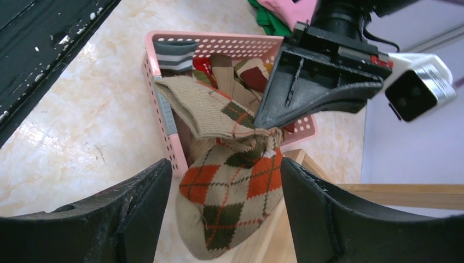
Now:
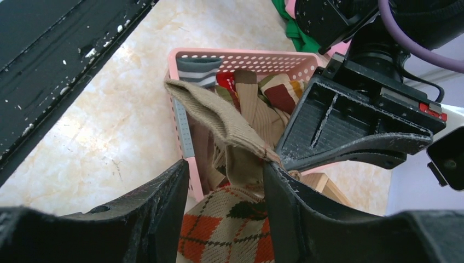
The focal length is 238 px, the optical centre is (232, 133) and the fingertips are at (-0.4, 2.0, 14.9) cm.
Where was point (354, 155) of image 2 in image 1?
[324, 107]
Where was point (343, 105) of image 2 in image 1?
[310, 66]
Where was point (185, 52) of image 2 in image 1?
[161, 35]
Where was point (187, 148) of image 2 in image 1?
[171, 125]
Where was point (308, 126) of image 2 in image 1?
[282, 89]
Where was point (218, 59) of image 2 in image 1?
[193, 42]
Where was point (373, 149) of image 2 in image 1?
[338, 99]
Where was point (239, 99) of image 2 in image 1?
[216, 81]
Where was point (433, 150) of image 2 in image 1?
[389, 93]
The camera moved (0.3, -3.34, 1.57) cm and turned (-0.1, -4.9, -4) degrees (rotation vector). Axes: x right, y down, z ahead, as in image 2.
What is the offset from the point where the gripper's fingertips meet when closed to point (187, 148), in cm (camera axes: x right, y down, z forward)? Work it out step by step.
In image 1: (171, 125)
Lens distortion: small
Without the rotation = (171, 125) rotated by (0.1, 4.9, 4) degrees = (193, 121)
Disparity in y = 121 - 148 = -27 px
Pixels from centre = 121 - 133 = -12 px
Depth = (focal length × move down - pixels from centre × move ahead) / disparity = (238 × (-3.34) - (-12) × 1.57) / (-27) = (-794.92 - (-18.84)) / (-27) = -776.08 / (-27) = 28.7 cm
Right of the camera = (x - centre x) × depth / focal length = (187 - 232) × 28.7 / 238 = -5.4 cm
Down from the camera = (y - centre y) × depth / focal length = (148 - 133) × 28.7 / 238 = 1.8 cm
Offset = (right, down, depth) - fingertips = (-5.4, 1.8, 28.7) - (-0.4, 2.0, 14.9) = (-5.0, -0.2, 13.8) cm
Would the fingertips close on that exact spot? no
